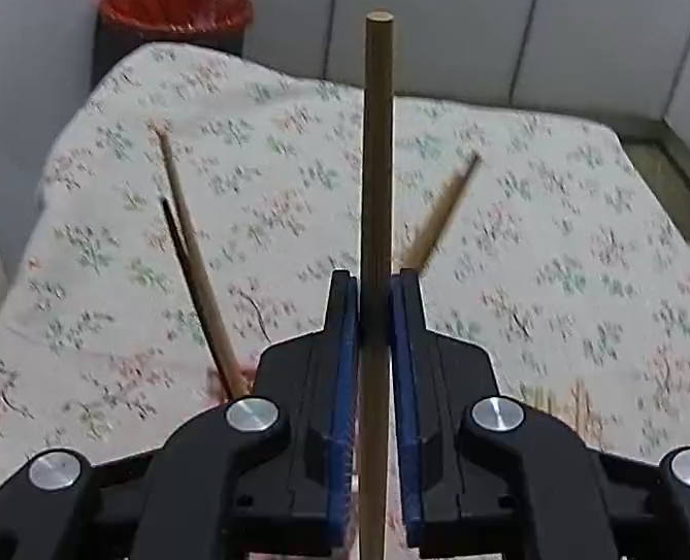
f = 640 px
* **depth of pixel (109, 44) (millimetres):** 916
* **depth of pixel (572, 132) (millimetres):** 727
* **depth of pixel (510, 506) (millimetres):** 74
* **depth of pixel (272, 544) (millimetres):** 76
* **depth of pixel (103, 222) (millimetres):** 502
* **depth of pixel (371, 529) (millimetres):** 150
